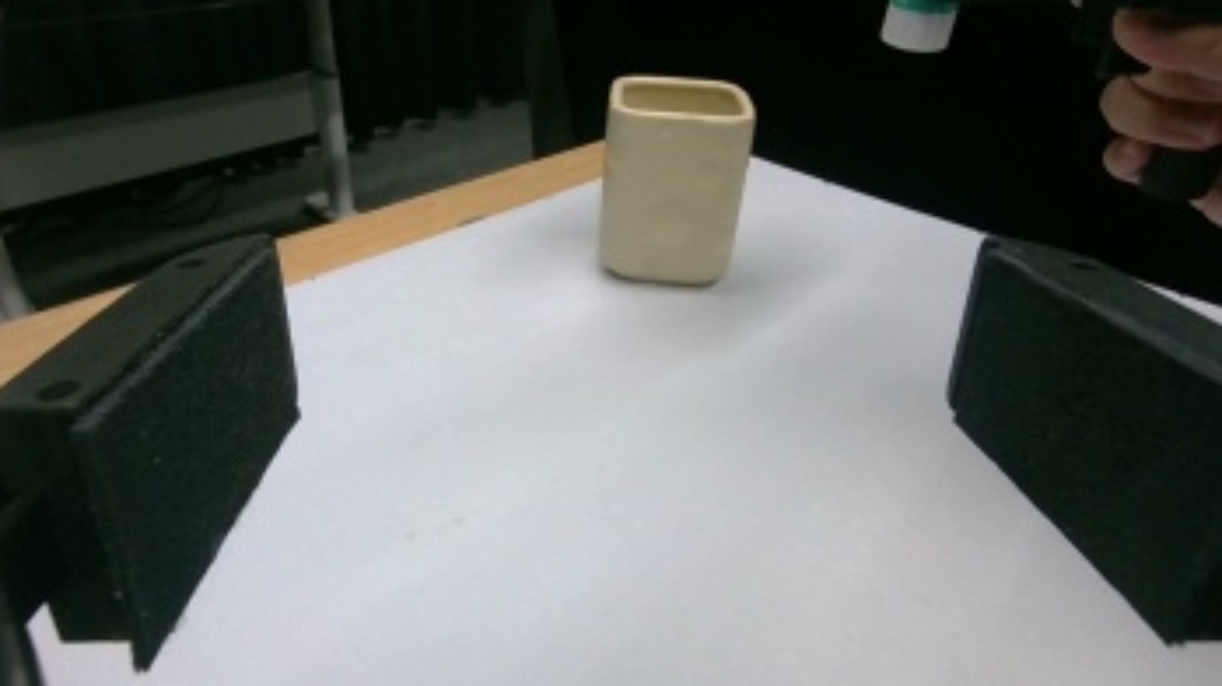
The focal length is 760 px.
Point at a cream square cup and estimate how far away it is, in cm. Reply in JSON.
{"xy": [677, 180], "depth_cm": 42.9}
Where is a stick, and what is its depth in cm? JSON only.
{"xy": [922, 26], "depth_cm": 28.5}
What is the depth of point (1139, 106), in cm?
28.9
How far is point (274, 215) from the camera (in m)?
2.042
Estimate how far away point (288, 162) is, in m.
2.349
